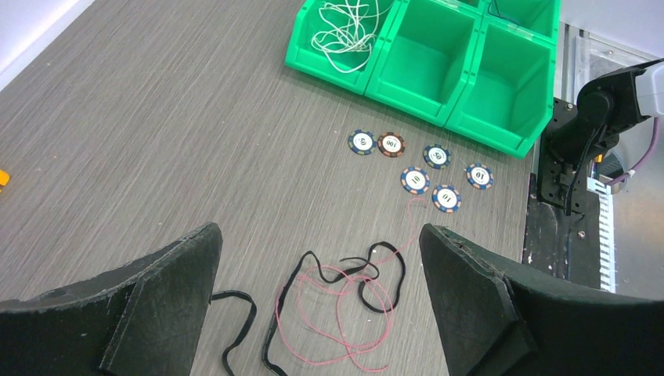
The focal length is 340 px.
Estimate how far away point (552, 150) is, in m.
0.503
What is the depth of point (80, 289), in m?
0.077
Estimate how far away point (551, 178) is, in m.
0.492
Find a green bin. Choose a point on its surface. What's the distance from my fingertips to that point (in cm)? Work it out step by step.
Where the fingertips would meet: pixel (324, 230), depth: about 14.9 cm
Green bin: pixel (418, 81), depth: about 53.6 cm
Forward = object depth - fingertip depth = 53.6 - 14.9 = 38.7 cm
Right of the fingertips: about 14.0 cm
Down from the fingertips: about -18.8 cm
Distance = sqrt(forward^2 + right^2 + down^2) = sqrt(38.7^2 + 14.0^2 + (-18.8)^2) = 45.2 cm
